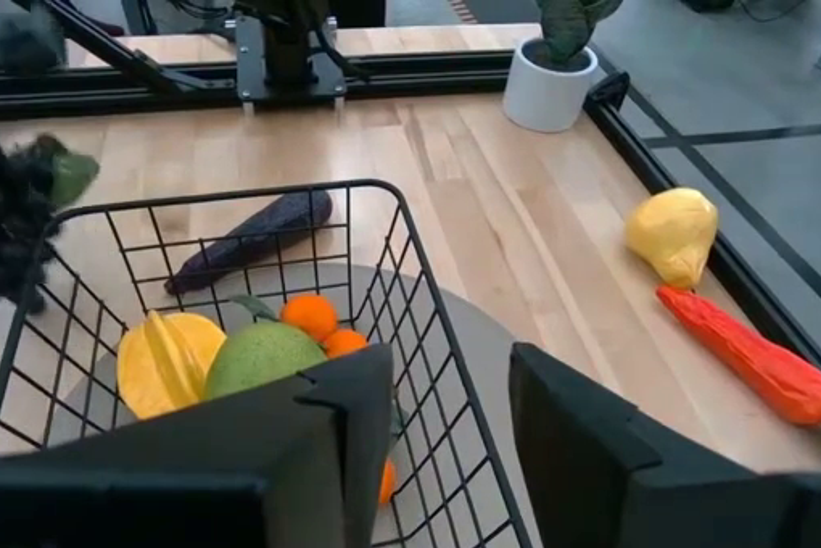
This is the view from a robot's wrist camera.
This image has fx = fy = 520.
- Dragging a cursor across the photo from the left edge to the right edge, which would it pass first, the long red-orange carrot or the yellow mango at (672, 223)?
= the yellow mango
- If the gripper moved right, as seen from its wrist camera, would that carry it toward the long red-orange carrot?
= yes
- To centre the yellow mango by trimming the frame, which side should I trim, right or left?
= left
